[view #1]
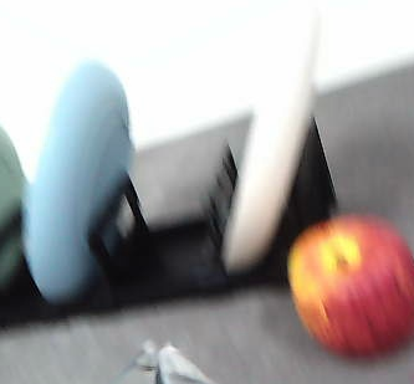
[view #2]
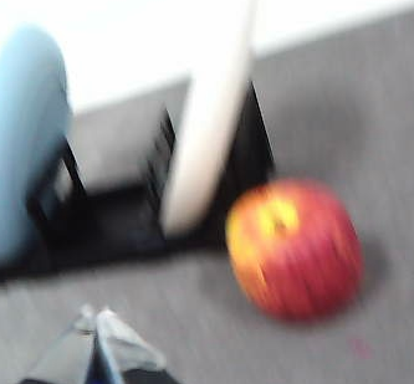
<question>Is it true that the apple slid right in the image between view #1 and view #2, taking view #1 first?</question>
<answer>No.</answer>
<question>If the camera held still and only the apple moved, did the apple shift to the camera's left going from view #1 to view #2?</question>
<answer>Yes.</answer>
